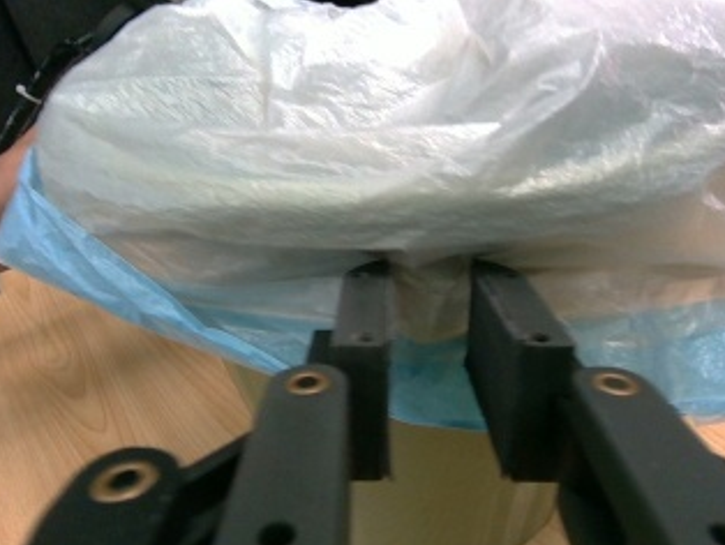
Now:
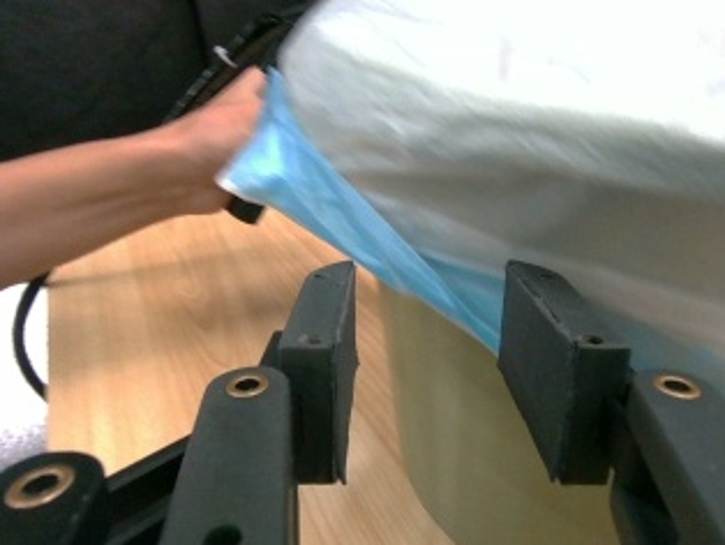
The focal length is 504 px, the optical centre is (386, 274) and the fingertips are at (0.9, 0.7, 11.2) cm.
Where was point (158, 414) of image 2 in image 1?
[30, 500]
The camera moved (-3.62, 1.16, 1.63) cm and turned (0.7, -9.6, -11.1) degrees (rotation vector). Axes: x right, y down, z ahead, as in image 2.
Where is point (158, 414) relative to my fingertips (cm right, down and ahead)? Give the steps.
Same point in image 1: (30, 500)
Lens distortion: small
Corrected for the turn = (30, 500) rotated by (-0.7, 9.6, 11.1) degrees = (110, 426)
Parallax in x = 110 - 158 = -48 px
Pixels from centre = 110 - 386 = -276 px
Depth = (focal length · move right - pixels from centre · move ahead) / parallax = (504 · (-3.62) - (-276) · 1.63) / (-48) = (-1824.48 - (-449.88)) / (-48) = -1374.6 / (-48) = 28.6 cm
Right of the camera = (x - centre x) · depth / focal length = (158 - 386) · 28.6 / 504 = -12.9 cm
Down from the camera = (y - centre y) · depth / focal length = (414 - 274) · 28.6 / 504 = 7.9 cm
Offset = (right, down, depth) - fingertips = (-12.9, 7.9, 28.6) - (0.9, 0.7, 11.2) = (-13.8, 7.2, 17.4) cm
Between the fingers? no
